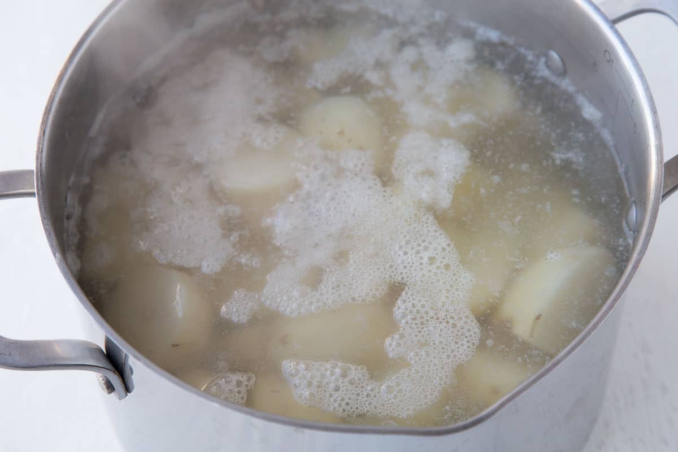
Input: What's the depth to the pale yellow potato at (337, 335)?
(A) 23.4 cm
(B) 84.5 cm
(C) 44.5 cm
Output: C
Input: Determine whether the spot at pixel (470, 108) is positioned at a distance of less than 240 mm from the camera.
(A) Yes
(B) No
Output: B
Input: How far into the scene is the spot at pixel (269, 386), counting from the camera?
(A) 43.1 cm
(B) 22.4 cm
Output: A
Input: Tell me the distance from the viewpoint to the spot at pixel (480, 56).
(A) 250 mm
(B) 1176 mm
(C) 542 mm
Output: C
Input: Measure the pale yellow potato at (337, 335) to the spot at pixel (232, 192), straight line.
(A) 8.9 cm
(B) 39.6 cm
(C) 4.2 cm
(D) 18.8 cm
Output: A
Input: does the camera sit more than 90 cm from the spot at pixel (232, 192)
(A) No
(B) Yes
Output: A
